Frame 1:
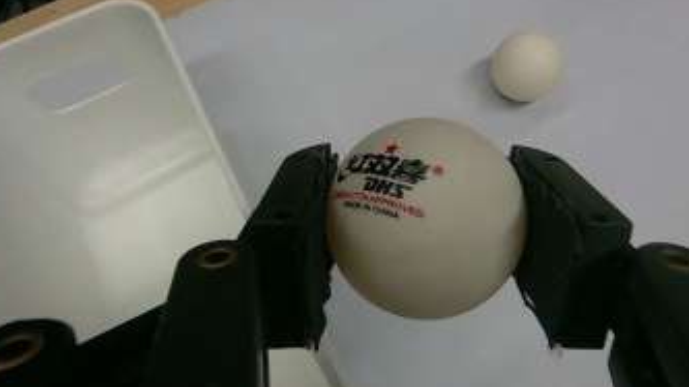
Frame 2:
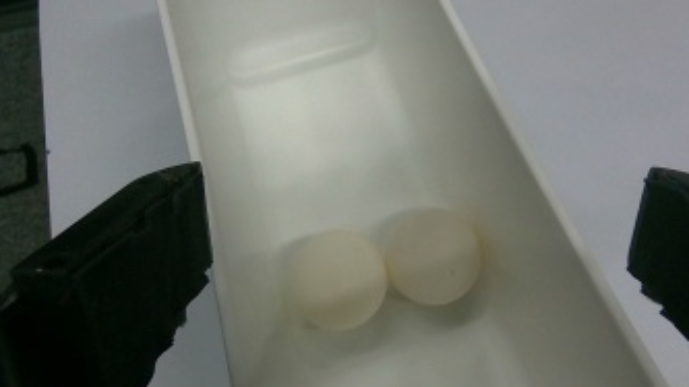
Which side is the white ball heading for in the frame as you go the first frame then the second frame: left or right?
Left.
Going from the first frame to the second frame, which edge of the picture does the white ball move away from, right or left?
Right.
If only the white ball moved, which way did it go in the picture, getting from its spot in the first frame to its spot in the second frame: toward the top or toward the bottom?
Toward the bottom.
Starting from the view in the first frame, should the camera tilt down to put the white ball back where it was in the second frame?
No.
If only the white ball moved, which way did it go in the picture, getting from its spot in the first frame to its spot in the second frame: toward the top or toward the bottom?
Toward the bottom.
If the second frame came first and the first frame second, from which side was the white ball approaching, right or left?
Left.
